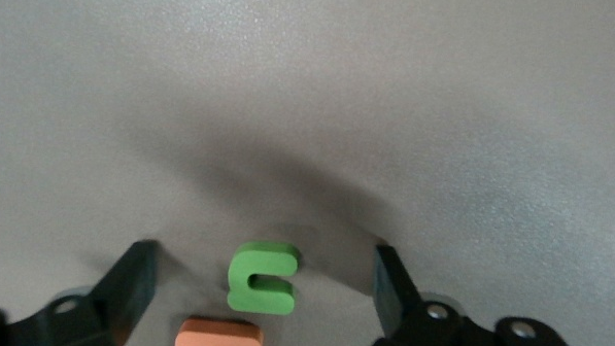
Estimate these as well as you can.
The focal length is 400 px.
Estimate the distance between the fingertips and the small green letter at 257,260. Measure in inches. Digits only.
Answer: 1.1
